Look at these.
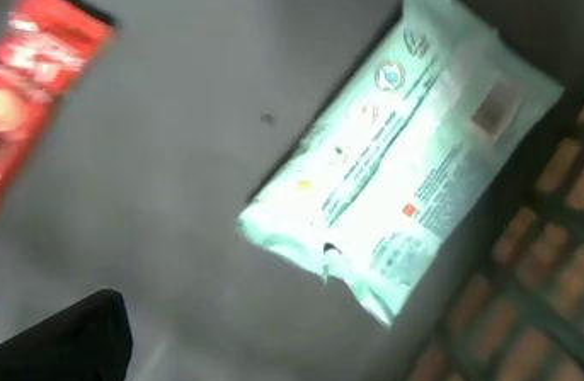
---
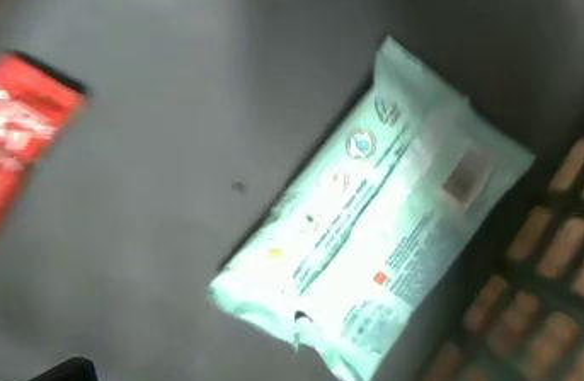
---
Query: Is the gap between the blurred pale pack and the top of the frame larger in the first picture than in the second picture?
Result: no
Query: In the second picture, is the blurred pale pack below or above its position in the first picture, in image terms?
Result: below
